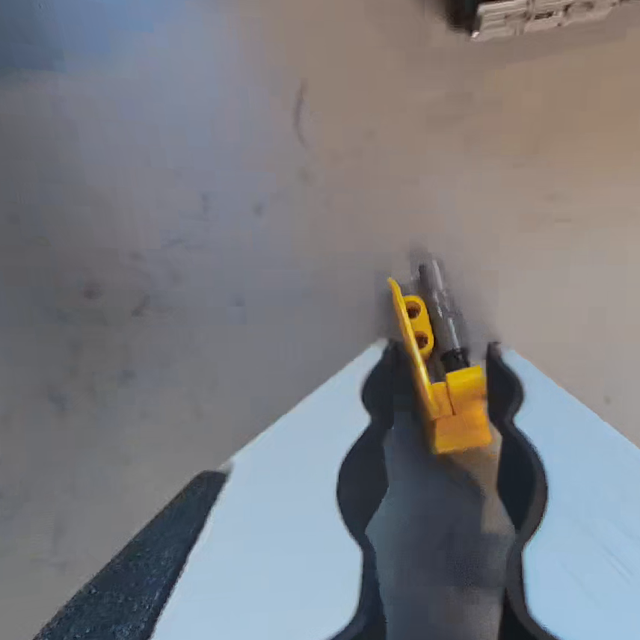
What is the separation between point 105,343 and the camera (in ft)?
0.565

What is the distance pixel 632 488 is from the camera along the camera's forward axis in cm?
8.0

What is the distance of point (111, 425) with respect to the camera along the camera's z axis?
0.541 feet

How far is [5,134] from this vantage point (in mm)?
197

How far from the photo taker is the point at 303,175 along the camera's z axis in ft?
0.577

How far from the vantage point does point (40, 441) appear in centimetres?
16.7

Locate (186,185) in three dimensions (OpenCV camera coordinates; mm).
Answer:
(-33, -34, 182)

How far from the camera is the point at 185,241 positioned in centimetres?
17.7

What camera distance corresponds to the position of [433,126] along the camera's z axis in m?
0.172

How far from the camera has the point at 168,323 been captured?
0.170 metres
